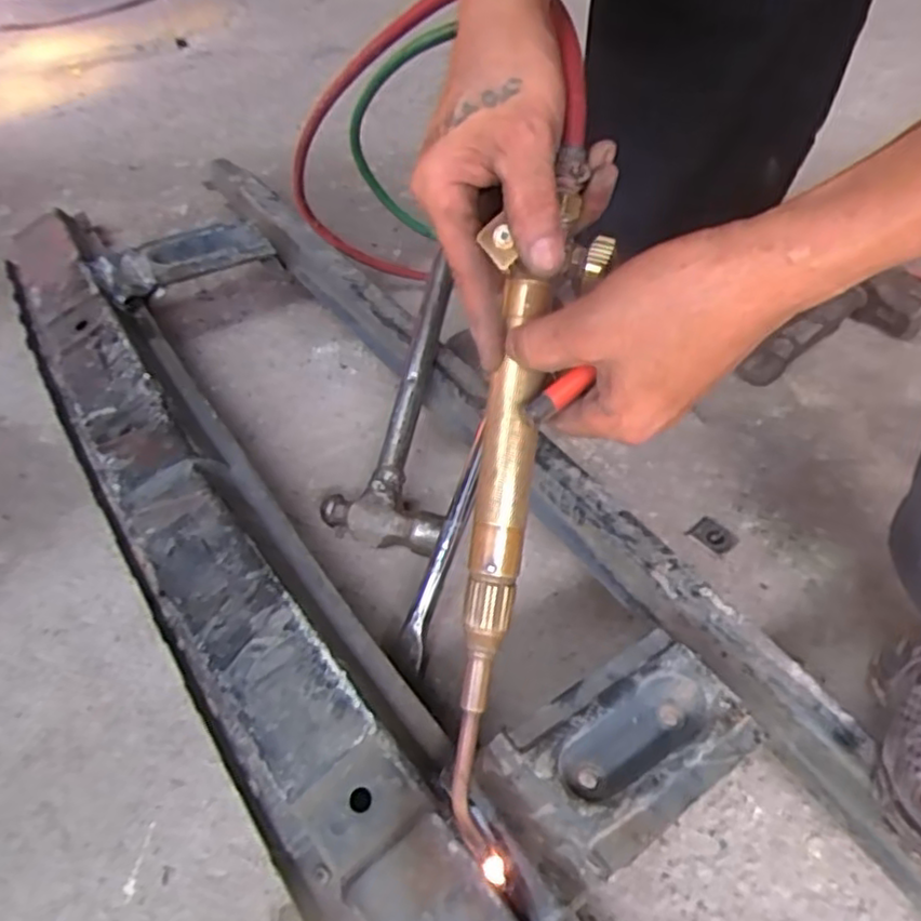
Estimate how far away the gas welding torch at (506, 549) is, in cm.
35.6
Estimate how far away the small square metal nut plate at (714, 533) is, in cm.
66.8
